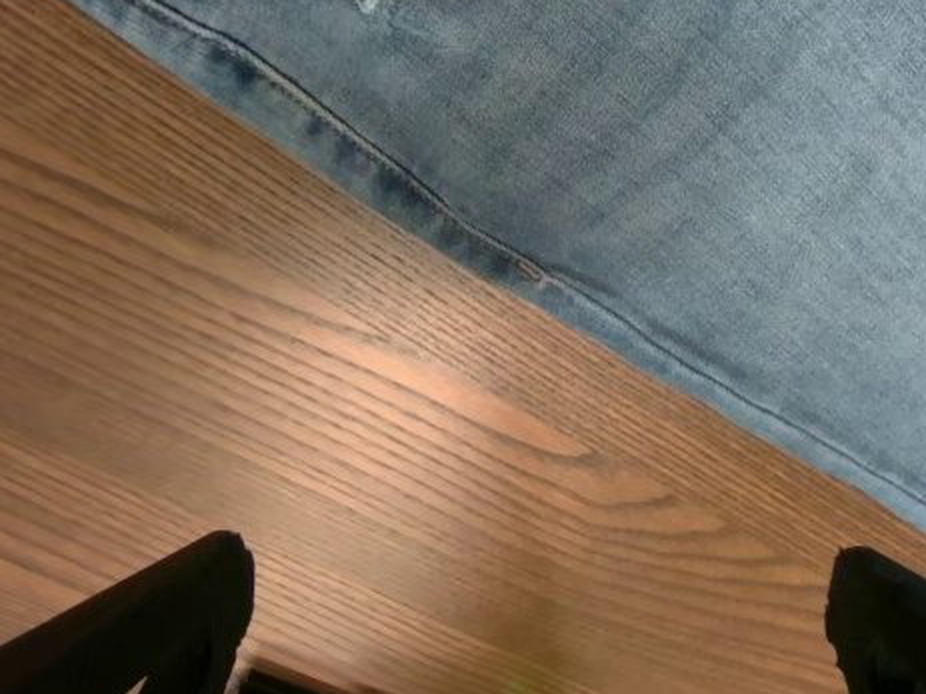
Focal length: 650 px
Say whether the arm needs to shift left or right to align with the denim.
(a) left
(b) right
(b) right
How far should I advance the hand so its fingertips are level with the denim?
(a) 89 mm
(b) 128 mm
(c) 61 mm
(b) 128 mm
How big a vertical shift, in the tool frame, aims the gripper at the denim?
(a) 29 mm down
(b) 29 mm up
(b) 29 mm up
